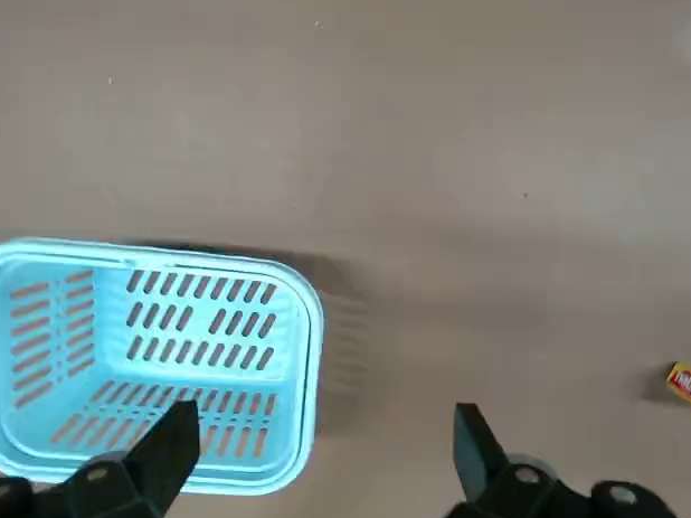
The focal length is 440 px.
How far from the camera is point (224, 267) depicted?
389mm

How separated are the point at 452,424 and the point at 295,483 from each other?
0.24 m

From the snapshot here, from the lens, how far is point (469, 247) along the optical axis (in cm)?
56.8

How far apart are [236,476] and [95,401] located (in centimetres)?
21.8

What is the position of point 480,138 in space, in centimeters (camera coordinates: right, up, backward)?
(17.0, 15.2, -54.6)

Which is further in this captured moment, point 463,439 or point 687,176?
point 687,176

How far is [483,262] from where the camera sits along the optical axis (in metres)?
0.57

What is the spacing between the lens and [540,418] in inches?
24.01

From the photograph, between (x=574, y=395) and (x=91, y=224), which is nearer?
(x=91, y=224)

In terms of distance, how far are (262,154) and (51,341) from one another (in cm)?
32.1

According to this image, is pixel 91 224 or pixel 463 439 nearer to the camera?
pixel 463 439

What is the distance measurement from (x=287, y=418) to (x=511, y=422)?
331mm

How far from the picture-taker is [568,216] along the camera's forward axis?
1.850ft

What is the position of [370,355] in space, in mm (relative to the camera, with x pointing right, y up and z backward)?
(34, -131, -589)

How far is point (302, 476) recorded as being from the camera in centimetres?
61.7

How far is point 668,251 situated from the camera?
1.883ft

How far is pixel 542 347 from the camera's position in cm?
59.2
